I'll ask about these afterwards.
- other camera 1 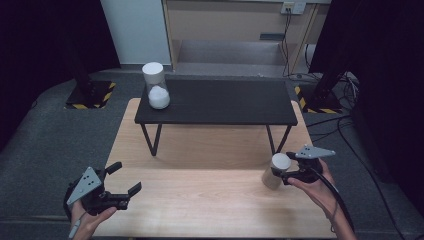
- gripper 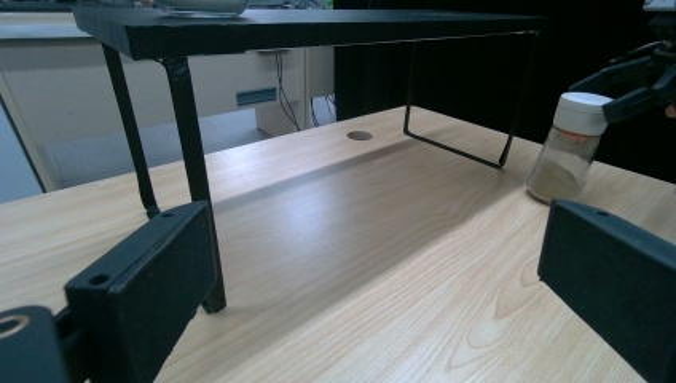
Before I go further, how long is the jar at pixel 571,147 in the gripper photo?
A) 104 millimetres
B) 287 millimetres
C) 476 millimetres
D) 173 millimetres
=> D
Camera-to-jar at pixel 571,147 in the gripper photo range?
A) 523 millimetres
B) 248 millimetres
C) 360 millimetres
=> A
